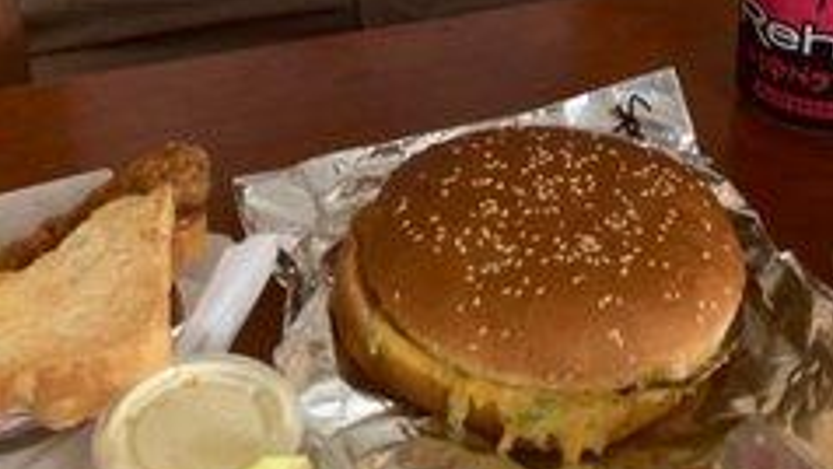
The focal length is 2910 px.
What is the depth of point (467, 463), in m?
0.883
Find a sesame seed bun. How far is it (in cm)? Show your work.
Location: (540, 285)
Edges: (337, 285), (740, 288)
Span in pixels = √((740 − 337)² + (288 − 285)²) = 403 px
Actual span ≈ 12.5 cm
Depth = focal length × actual span ÷ span in pixels = 2910 × 12.5 ÷ 403 = 90.3 cm
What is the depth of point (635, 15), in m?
1.088
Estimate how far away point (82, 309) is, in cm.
89.8
